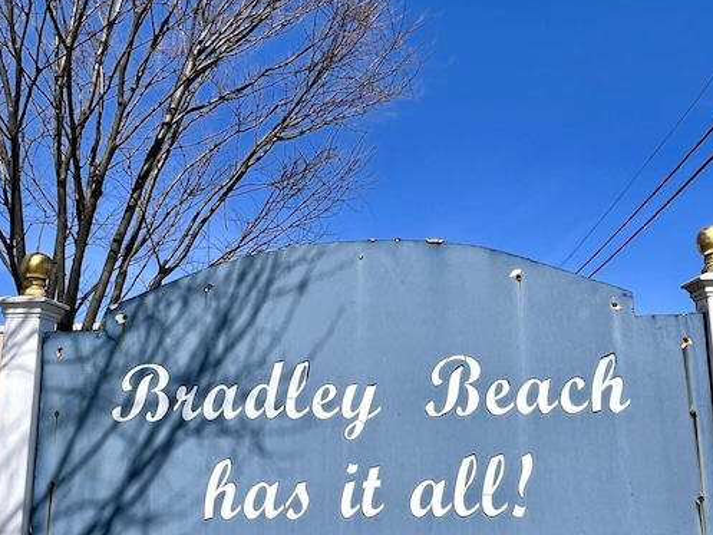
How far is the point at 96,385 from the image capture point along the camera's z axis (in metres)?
4.03

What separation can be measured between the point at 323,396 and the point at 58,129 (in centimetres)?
343

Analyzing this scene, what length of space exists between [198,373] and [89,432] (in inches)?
27.5

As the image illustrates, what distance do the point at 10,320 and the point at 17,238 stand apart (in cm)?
187

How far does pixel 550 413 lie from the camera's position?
379 cm

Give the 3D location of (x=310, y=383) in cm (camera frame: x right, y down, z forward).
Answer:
(-26, 66, 391)

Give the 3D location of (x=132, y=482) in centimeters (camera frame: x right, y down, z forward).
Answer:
(-124, 120, 387)

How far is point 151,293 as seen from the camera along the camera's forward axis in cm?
407

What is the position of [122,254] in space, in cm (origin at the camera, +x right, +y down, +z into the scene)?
(-224, -12, 671)

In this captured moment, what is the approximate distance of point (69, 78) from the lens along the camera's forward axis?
566 centimetres

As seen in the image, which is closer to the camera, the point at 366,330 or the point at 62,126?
the point at 366,330

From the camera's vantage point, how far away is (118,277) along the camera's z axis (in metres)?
6.51

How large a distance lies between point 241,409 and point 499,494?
4.94 feet

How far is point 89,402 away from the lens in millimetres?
4016

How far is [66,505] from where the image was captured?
3.89m

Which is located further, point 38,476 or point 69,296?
point 69,296

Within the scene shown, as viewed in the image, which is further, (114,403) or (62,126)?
(62,126)

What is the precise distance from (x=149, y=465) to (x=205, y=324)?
84cm

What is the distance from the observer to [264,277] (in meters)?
4.05

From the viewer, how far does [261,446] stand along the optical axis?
3.88m

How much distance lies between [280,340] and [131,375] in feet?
2.91
